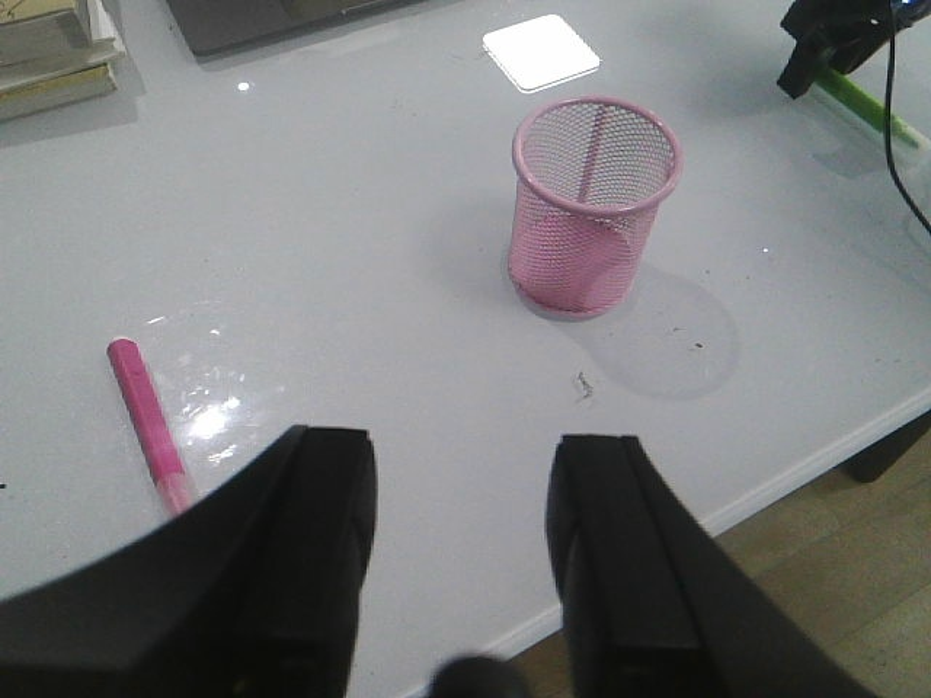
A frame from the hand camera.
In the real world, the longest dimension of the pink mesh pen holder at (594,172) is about 13 centimeters.
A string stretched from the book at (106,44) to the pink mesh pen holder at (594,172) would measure 38 centimeters.
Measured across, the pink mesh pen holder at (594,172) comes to 7 centimeters.
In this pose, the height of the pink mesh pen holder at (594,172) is 10 centimeters.
